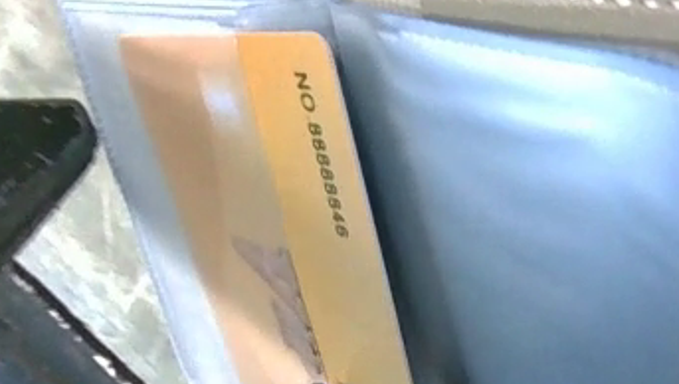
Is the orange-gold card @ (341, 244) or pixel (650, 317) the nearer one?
pixel (650, 317)
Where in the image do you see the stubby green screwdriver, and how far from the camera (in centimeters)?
This image doesn't seem to have a stubby green screwdriver in it.
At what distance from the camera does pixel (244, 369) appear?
17.5cm
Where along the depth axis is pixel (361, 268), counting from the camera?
13.1cm
